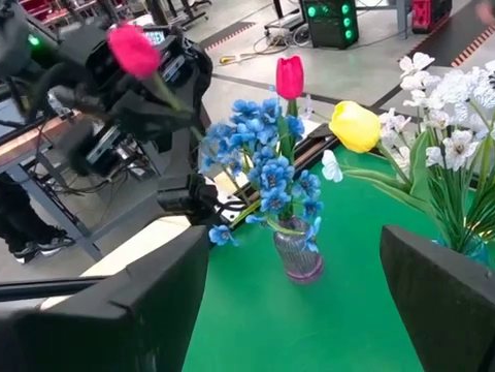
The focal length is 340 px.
If you reflected this image in a mirror held along its bottom edge, would the reflection show the purple vase at <302, 261> to the left or right of the blue vase at <479, 249>?
left

Which of the blue vase at <479, 249> or the yellow tulip at <355, 125> sits with a smaller gap to the image's lower border?
the blue vase

Suppose the image is rotated 180 degrees. Which of the yellow tulip at <355, 125> or the red tulip at <135, 53> would end up nearer the bottom edge?
the red tulip

A gripper sweeps horizontally across the image from the left edge to the right edge. Which does it pass first, the yellow tulip at <355, 125> or the red tulip at <135, 53>?
the red tulip

In a mirrored, selfie-style preview of this shot, which way from the blue vase at <479, 249> is the red tulip at <135, 53>: right or left?
right

Suppose the yellow tulip at <355, 125> and the purple vase at <302, 261> were shifted, keeping their distances from the camera, so it looked straight through both. Which would be at the back, the yellow tulip at <355, 125> or the purple vase at <302, 261>?
the purple vase

